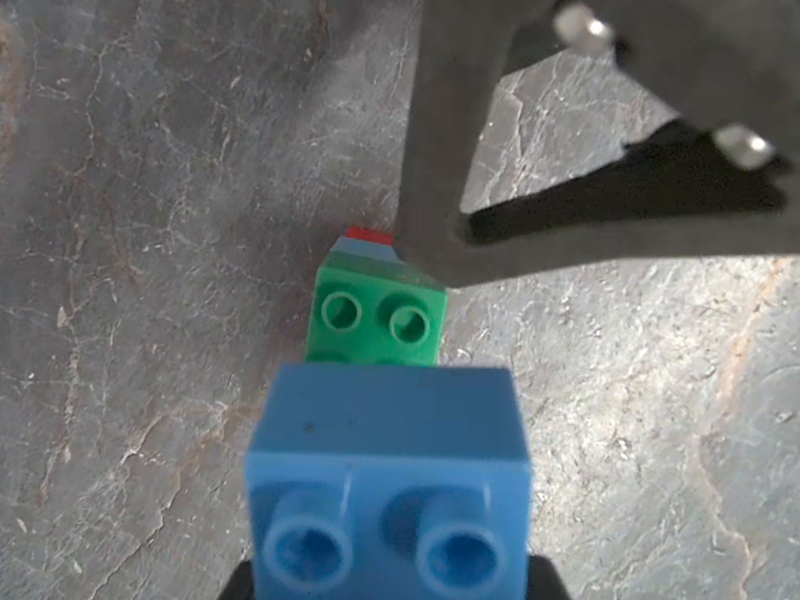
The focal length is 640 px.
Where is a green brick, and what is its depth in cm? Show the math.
Pixel: (378, 304)
Edges: (312, 305), (443, 321)
Span in the image = √((443 − 312)² + (321 − 305)²) = 132 px
Actual span ≈ 3.0 cm
Depth = focal length × actual span ÷ span in the image = 640 × 3.0 ÷ 132 = 14.5 cm
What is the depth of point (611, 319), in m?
0.20
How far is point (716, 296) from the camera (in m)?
0.20
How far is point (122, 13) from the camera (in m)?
0.20
